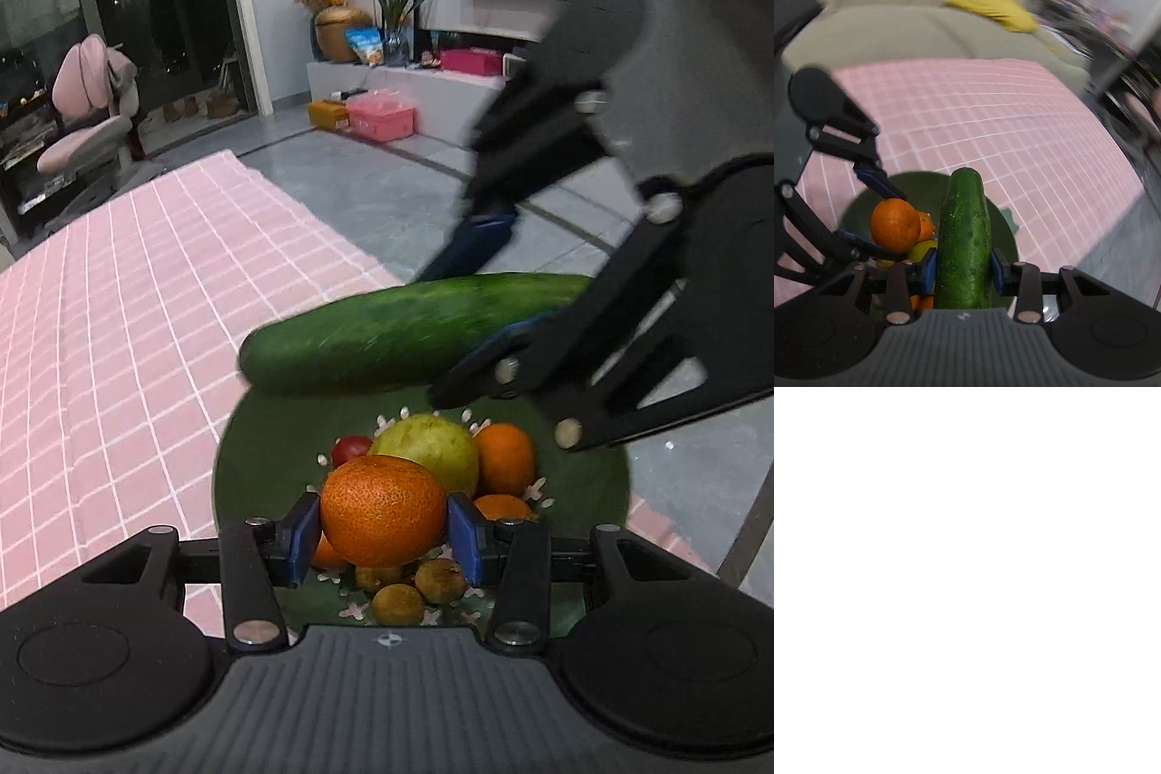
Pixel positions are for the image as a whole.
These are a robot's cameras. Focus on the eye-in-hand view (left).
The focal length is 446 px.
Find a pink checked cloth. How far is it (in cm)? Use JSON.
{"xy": [88, 357], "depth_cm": 37.7}
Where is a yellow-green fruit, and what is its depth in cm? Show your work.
Position in the image: (435, 445)
Opposite edges: (389, 426), (479, 472)
Apparent size = sqrt((479 - 389)^2 + (472 - 426)^2) = 101 px
True size: about 5.1 cm
Depth = focal length * true size / apparent size = 446 * 5.1 / 101 = 22.5 cm
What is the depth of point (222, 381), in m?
0.335
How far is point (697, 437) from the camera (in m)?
0.720
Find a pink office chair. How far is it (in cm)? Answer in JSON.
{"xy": [80, 83], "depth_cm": 124.6}
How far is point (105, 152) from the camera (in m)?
1.508
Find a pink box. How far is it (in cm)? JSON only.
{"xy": [380, 116], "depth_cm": 162.8}
